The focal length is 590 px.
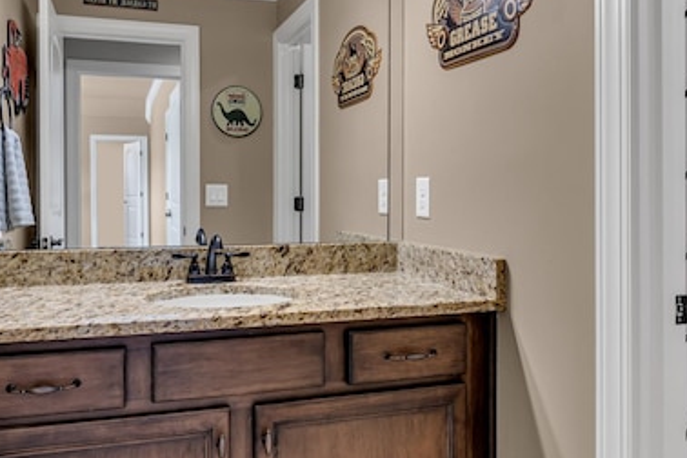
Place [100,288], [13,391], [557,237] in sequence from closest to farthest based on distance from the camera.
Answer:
[13,391], [557,237], [100,288]

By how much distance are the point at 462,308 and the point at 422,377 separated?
21 cm

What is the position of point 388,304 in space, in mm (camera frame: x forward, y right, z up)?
(1508, 107, -188)

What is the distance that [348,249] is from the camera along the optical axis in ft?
6.73

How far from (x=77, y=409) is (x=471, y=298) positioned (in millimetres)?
996

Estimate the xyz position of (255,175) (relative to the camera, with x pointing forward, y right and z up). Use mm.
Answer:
(2019, -312, 189)

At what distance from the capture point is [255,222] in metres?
1.99

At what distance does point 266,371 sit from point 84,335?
43 cm

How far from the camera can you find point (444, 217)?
72.3 inches

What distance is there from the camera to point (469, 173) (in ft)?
5.58

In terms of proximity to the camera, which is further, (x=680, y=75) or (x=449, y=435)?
(x=449, y=435)

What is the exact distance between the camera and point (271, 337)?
1417 millimetres

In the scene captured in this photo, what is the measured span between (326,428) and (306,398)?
0.09 m

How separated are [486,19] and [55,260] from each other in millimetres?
1432

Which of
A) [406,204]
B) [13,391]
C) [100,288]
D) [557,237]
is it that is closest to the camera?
[13,391]

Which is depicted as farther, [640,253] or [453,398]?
[453,398]

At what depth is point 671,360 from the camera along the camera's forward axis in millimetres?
1255

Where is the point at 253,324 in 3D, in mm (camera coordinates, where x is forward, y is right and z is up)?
(1374, -214, -222)

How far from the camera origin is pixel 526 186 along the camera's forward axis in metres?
1.50

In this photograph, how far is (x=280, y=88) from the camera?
2.04 metres

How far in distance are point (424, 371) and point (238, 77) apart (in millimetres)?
1147

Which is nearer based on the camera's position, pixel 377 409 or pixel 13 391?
pixel 13 391

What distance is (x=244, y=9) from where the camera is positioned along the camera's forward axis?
1965mm
